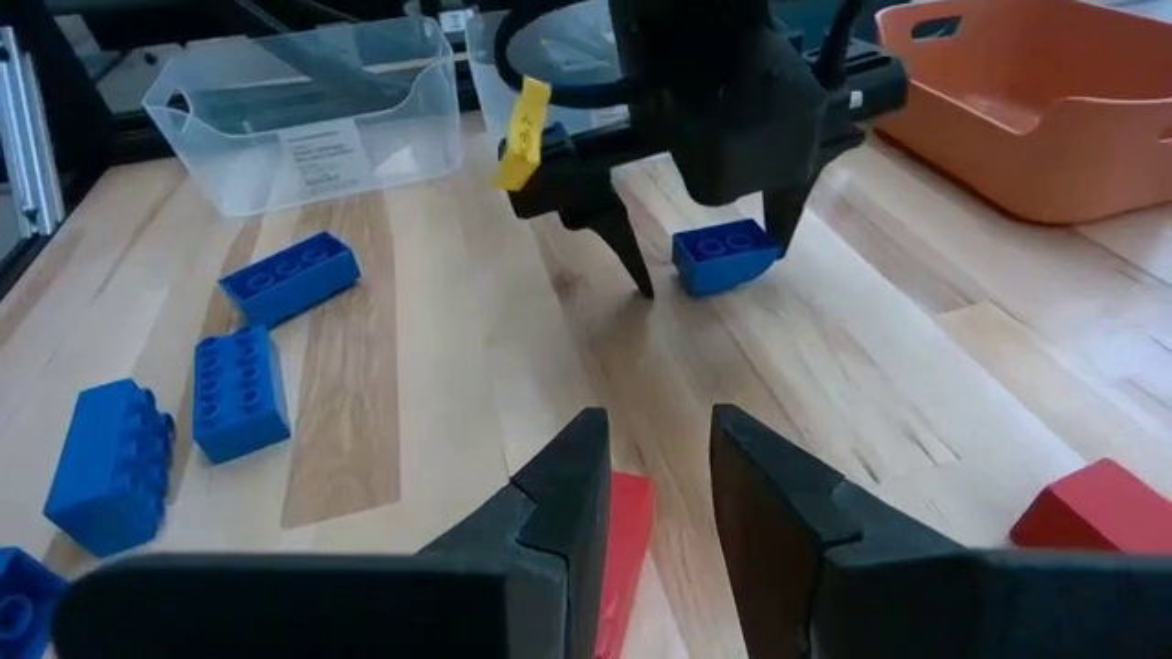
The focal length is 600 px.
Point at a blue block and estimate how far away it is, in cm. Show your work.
Location: (306, 273)
Edge pixels: (239, 306), (351, 253)
Apparent size = sqrt((351 - 239)^2 + (306 - 253)^2) = 124 px
True size: about 6.2 cm
Depth = focal length * true size / apparent size = 600 * 6.2 / 124 = 30.0 cm
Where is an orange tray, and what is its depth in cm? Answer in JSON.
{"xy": [1039, 149], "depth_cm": 32.5}
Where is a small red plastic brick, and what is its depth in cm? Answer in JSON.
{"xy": [1096, 511], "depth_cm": 18.4}
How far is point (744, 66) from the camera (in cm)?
20.7
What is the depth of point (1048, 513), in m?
0.19
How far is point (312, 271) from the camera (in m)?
0.32
